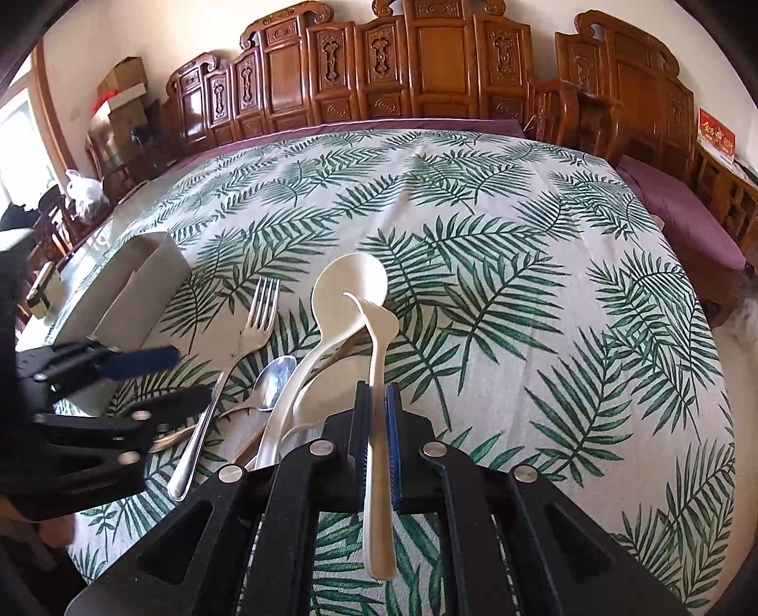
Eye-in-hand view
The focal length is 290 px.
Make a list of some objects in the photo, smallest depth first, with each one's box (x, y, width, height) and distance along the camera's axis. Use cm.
1. metal spoon: [150, 355, 147, 98], 17.7 cm
2. white plastic ladle: [255, 252, 133, 217], 18.6 cm
3. silver metal fork: [167, 277, 113, 224], 20.8 cm

